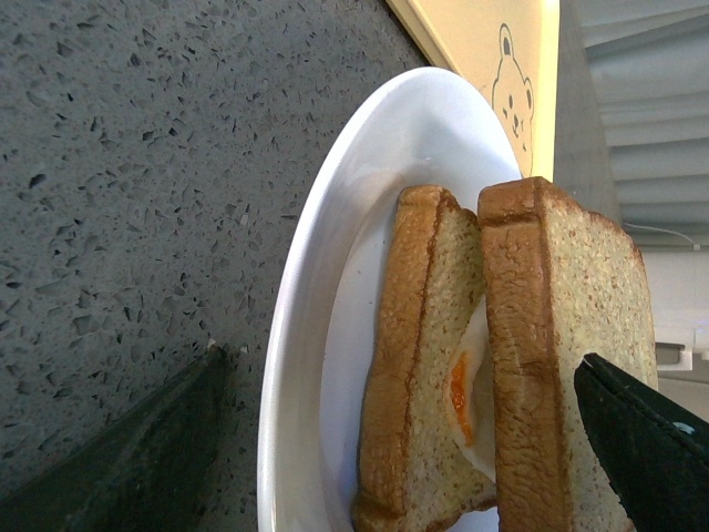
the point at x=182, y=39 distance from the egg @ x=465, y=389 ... 0.133 meters
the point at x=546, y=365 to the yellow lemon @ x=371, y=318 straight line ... yellow lemon not visible
